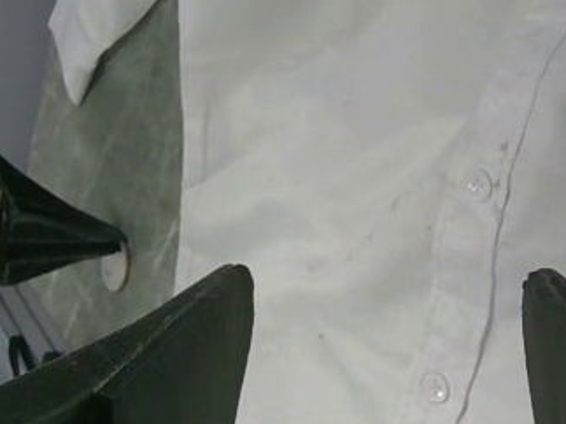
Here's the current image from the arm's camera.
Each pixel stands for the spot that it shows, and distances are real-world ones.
The distance of the spot at (283, 209) from the spot at (375, 265) is about 77 mm.
The actual distance between the spot at (272, 419) and the spot at (7, 42) is close to 516 mm.
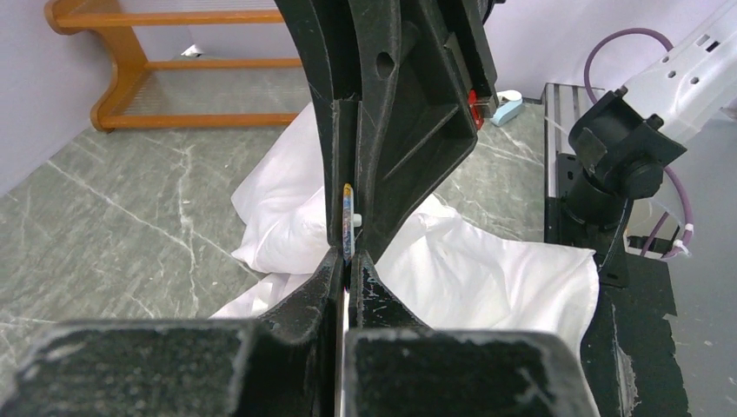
The distance of the spot at (669, 101) from the spot at (527, 61) is about 354 mm.
The actual distance between the spot at (38, 28) and the spot at (305, 18) is close to 586 mm.
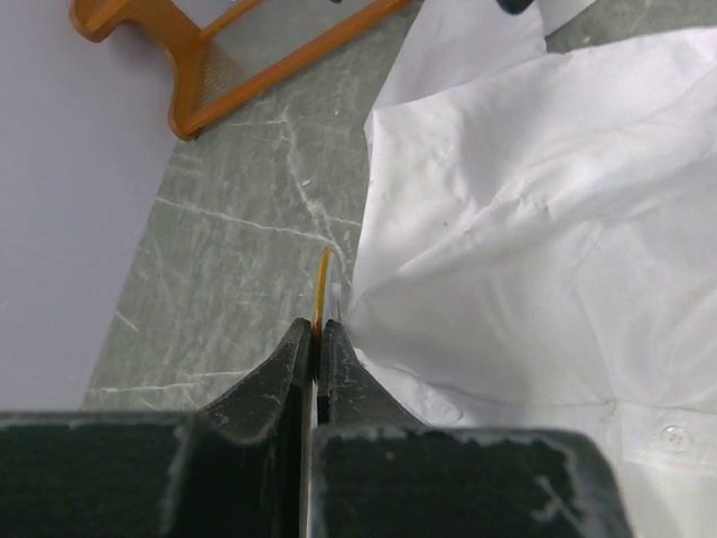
The distance of the spot at (15, 253) from the spot at (681, 352) is about 563 mm.
The actual distance between the spot at (325, 334) and the spot at (147, 116) is close to 579 mm.
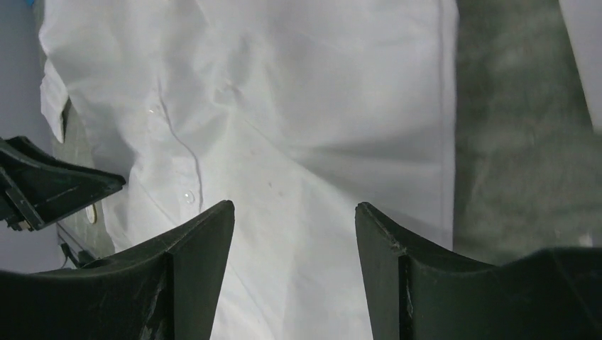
The distance of the spot at (444, 185) from the spot at (152, 300) is about 122 mm.
The actual distance between the spot at (128, 159) and the spot at (529, 229) is close to 378 mm.
